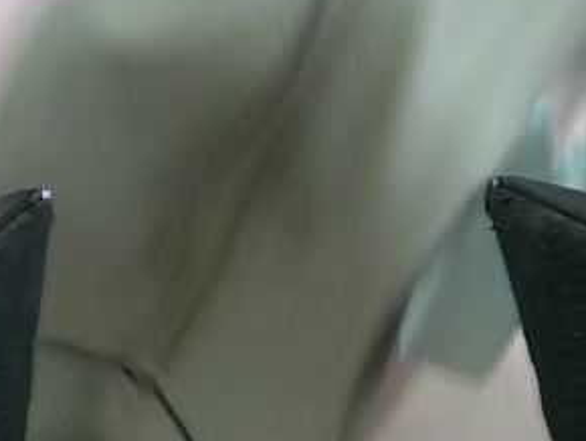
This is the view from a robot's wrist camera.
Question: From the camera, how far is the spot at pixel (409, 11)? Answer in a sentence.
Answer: The depth at the spot at pixel (409, 11) is 10.8 centimeters.

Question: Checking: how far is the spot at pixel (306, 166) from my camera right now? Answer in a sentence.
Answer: The depth of the spot at pixel (306, 166) is 11.2 centimeters.

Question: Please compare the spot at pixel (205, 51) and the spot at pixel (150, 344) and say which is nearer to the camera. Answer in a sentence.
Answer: Out of the spot at pixel (205, 51) and the spot at pixel (150, 344), closest to the camera is the spot at pixel (205, 51).

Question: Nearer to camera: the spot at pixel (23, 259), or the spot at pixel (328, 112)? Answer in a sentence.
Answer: Weighing the spot at pixel (23, 259) against the spot at pixel (328, 112) for camera distance, the nearer is the spot at pixel (23, 259).

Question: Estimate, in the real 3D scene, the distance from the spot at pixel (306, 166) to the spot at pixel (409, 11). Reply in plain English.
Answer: Straight-line distance, the spot at pixel (306, 166) to the spot at pixel (409, 11): 2.5 centimeters.

